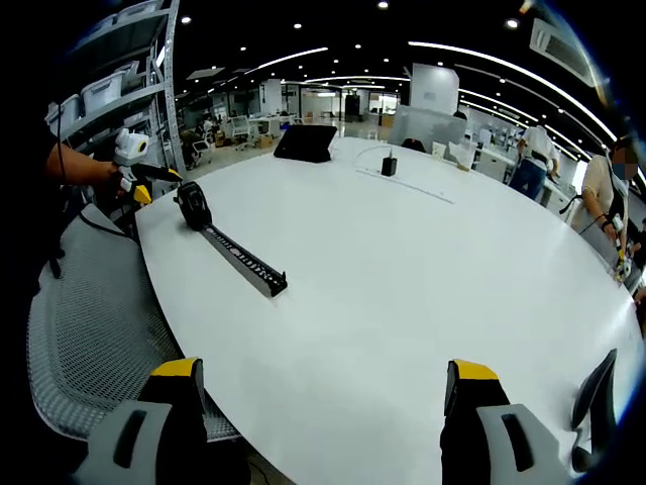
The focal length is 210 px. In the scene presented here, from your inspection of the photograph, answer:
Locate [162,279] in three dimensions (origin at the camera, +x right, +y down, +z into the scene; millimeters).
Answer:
(-244, 34, 251)

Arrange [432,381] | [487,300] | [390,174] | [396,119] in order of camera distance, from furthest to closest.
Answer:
[396,119] → [390,174] → [487,300] → [432,381]

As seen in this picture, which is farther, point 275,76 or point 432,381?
point 275,76

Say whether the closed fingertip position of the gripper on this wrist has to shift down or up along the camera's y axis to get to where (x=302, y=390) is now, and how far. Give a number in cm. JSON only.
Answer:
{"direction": "down", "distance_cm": 5.5}

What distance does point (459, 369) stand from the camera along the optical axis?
0.272ft

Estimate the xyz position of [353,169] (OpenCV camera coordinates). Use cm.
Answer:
(8.2, -24.9, 57.3)

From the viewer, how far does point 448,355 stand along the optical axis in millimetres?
177

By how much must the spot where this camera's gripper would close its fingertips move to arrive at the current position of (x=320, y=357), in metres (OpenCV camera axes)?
(-0.008, 0.033, 0.060)

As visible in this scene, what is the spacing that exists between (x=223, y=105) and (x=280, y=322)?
5982 mm

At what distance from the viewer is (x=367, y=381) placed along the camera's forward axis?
166mm

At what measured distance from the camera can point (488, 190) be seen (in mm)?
547

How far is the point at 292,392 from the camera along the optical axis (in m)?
0.16

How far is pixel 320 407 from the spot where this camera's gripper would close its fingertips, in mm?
69

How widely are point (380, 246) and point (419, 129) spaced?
109.3 cm

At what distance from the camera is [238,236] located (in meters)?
0.32

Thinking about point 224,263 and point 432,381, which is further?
point 224,263

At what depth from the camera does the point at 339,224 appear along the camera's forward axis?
0.35 m

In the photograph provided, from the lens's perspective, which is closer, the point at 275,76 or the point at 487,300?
the point at 487,300

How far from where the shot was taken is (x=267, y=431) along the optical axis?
4.98 inches

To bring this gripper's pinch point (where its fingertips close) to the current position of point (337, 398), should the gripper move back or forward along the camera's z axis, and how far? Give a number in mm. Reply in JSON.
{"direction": "forward", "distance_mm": 28}

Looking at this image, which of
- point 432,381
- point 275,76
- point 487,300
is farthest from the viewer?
point 275,76

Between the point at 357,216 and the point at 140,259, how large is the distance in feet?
1.42

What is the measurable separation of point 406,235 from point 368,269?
0.11 metres

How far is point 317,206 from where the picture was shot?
39.5 centimetres

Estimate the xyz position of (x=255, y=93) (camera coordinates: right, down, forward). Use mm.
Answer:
(-1862, -4376, 4294)

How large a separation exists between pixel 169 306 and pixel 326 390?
21.6cm

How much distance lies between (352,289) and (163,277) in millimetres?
277
